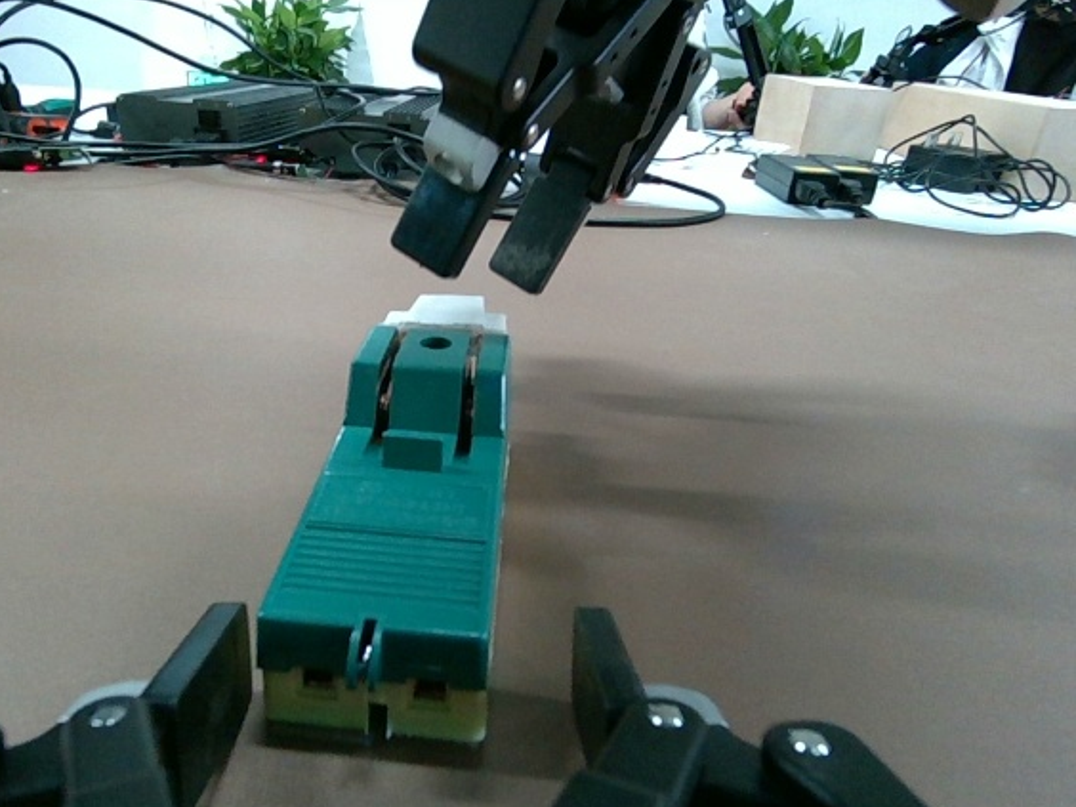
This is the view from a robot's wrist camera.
Prompt: Measure the width of the load switch from the image.
Response: 4.3 centimeters

Prompt: Along the viewing direction, how far away is the load switch?
Response: 15.6 centimeters

